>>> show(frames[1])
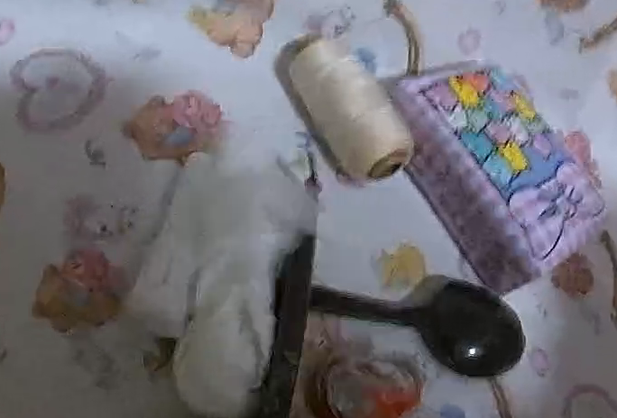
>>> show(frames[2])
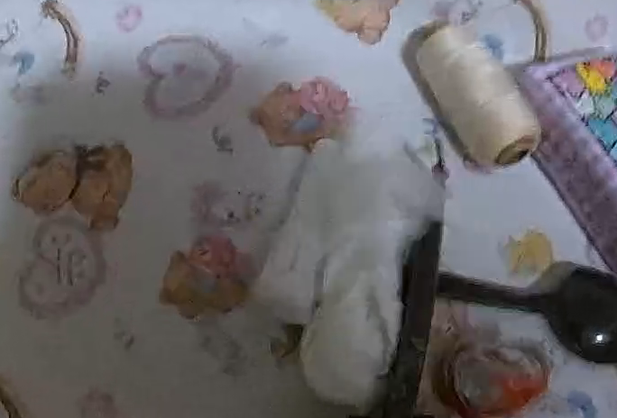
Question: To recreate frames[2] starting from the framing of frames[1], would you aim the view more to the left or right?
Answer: Left

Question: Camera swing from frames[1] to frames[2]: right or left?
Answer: Left

